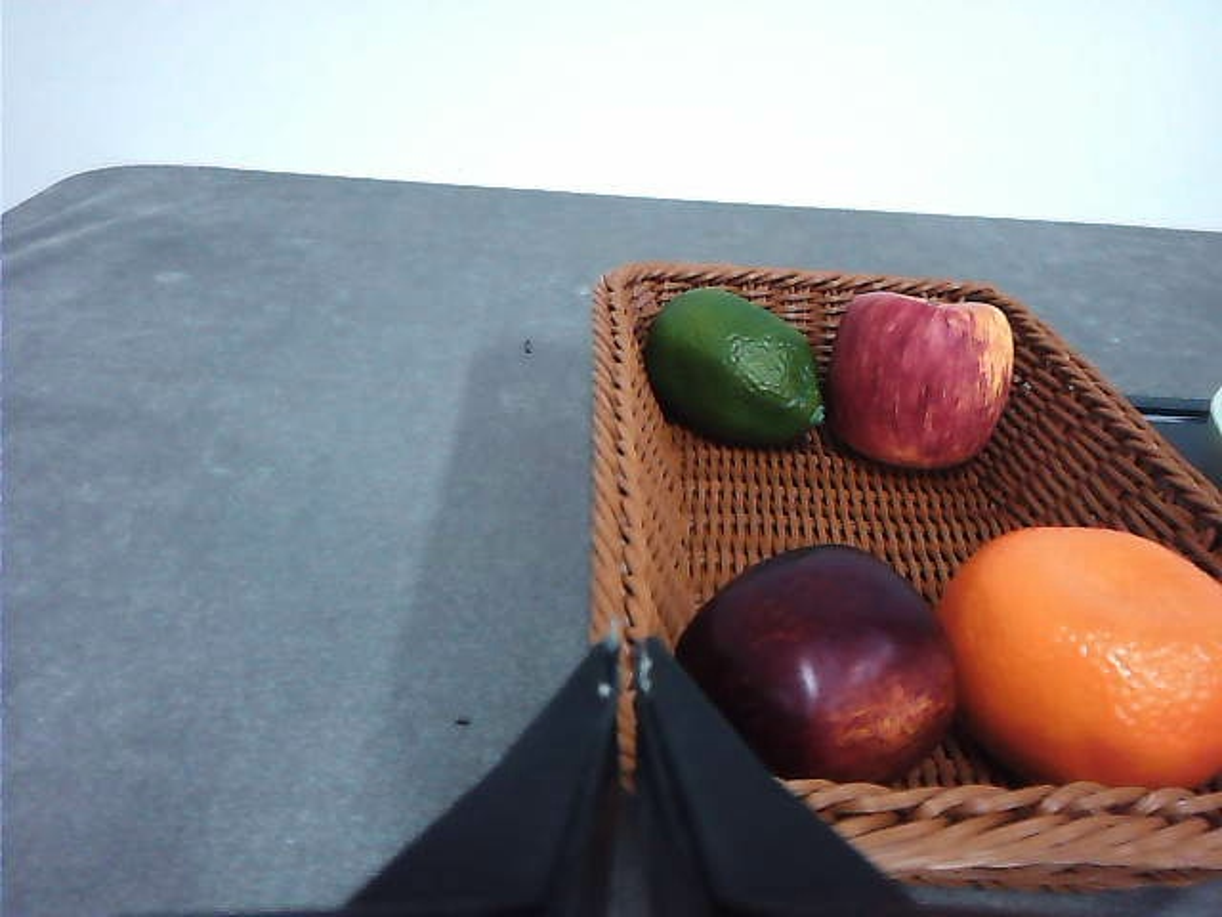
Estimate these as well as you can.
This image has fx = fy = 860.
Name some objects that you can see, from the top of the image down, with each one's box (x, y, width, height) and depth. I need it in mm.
brown wicker basket: [592, 262, 630, 626], 324 mm
green avocado: [645, 287, 180, 158], 349 mm
red apple: [829, 292, 185, 176], 330 mm
orange fruit: [938, 527, 284, 260], 208 mm
red apple: [676, 546, 279, 235], 196 mm

